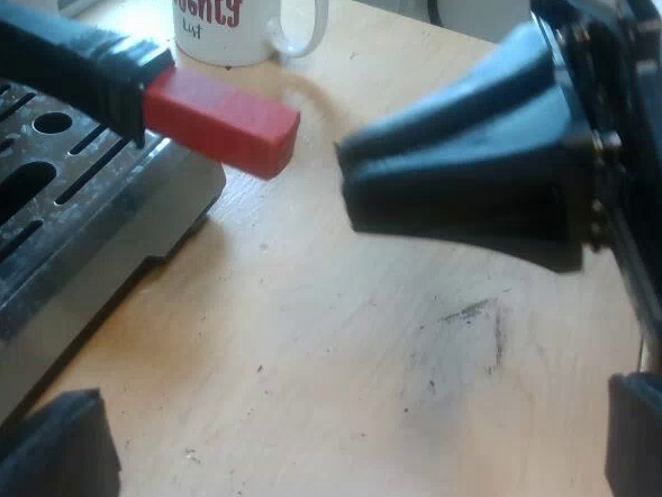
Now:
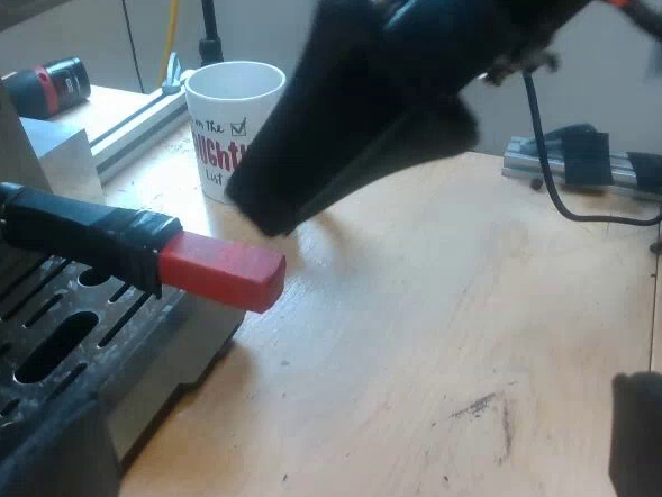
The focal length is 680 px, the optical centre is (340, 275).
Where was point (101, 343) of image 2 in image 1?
[60, 200]
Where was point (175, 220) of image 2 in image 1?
[167, 52]
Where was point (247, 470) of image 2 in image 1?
[219, 357]
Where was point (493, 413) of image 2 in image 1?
[485, 320]
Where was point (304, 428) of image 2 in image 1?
[282, 318]
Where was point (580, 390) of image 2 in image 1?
[576, 305]
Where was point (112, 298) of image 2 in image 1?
[73, 150]
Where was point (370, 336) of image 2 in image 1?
hidden
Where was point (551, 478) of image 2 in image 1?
[541, 392]
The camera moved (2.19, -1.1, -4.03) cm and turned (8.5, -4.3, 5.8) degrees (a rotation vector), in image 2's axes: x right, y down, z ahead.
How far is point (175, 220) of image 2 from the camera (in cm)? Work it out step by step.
Match in image 1: (167, 52)
Lens distortion: small
Without the rotation = (167, 52) rotated by (-8.5, 4.3, -5.8) degrees = (210, 177)
Shift in y = 177 - 220 = -43 px
Pixels from centre = 177 - 275 = -98 px
Depth = (focal length * move down - pixels from centre * move ahead) / shift = (680 * (-1.1) - (-98) * (-4.03)) / (-43) = (-748 - 394.94) / (-43) = -1142.94 / (-43) = 26.6 cm
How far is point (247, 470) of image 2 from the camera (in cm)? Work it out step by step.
Match in image 1: (219, 357)
Lens distortion: small
Without the rotation = (219, 357) rotated by (-8.5, 4.3, -5.8) degrees = (282, 470)
Shift in x = 282 - 247 = 35 px
Pixels from centre = 282 - 340 = -58 px
Depth = (focal length * move right - pixels from centre * move ahead) / shift = (680 * 2.19 - (-58) * (-4.03)) / 35 = (1489.2 - 233.74) / 35 = 1255.46 / 35 = 35.9 cm
